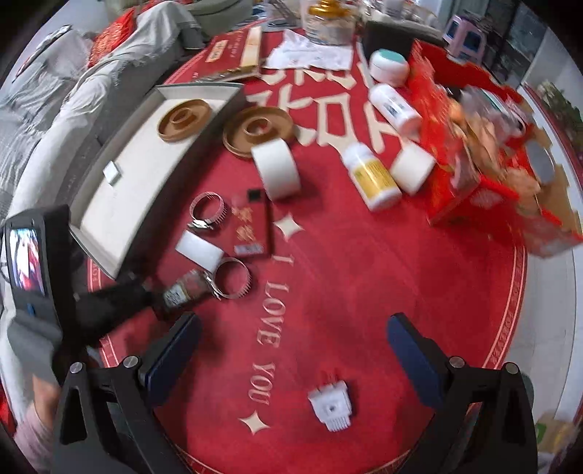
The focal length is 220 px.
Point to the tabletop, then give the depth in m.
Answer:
(364,292), 0.188 m

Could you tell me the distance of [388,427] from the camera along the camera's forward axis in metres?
0.149

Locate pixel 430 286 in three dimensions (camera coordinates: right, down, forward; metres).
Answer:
(0.130, 0.035, 0.184)

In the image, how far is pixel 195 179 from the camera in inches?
9.24

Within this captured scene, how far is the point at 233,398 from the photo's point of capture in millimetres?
168

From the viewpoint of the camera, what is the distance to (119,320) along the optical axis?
0.137 metres

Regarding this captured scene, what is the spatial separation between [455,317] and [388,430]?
129mm

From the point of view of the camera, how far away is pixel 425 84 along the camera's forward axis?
0.615ft

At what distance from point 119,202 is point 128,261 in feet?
0.387

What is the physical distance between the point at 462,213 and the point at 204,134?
0.288 metres

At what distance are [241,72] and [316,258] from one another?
325 mm

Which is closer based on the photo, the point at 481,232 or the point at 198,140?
the point at 481,232

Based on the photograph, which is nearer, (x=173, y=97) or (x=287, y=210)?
(x=287, y=210)

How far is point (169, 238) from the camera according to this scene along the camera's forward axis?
0.217 metres

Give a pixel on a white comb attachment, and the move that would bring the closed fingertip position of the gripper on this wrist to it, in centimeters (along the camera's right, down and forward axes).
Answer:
[332, 405], offset (2.9, 8.9, 1.8)

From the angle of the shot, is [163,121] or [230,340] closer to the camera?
[230,340]

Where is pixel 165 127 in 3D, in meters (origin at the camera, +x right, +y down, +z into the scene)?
(-0.192, -0.182, 0.258)

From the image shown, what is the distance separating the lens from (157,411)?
0.164m

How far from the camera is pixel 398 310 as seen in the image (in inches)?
7.14
